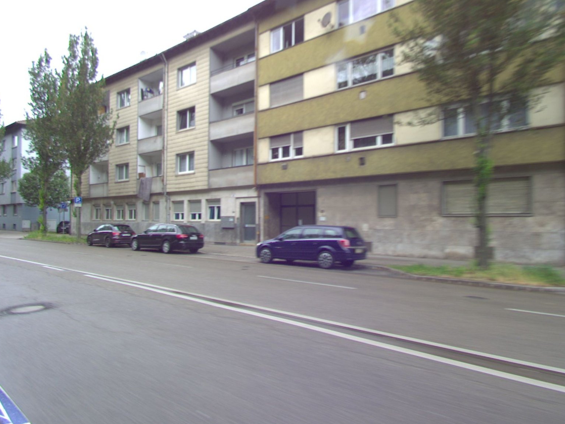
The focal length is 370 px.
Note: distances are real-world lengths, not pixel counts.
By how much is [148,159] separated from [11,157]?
29.3 m

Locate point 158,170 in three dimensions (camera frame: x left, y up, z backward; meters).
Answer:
(9.86, 3.21, -29.06)

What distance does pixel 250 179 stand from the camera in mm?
20811

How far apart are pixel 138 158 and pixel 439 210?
2243cm

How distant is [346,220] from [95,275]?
35.5 ft

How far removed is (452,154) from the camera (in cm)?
1400

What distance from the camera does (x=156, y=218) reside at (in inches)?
1070

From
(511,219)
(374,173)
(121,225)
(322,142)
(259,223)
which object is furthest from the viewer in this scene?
(121,225)

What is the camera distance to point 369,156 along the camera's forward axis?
1618 cm

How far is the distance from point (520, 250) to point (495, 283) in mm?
4291

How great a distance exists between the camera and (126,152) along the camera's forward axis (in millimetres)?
29228

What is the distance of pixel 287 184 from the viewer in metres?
19.1

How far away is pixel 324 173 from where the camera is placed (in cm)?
1765

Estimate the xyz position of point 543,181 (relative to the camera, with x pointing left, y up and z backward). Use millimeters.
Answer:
(-8898, 1006, -12478)

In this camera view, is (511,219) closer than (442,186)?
Yes

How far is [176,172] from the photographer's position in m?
25.2

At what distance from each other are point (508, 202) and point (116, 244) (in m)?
19.9

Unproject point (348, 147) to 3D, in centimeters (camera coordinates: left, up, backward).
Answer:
(-305, 291, -1701)

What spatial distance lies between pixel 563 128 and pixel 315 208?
9.99m

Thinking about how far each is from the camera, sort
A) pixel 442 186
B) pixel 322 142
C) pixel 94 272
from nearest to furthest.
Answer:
pixel 94 272 < pixel 442 186 < pixel 322 142

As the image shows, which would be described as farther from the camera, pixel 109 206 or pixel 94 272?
pixel 109 206

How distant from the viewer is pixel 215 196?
23.0 metres

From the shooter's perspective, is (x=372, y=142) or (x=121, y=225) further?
(x=121, y=225)
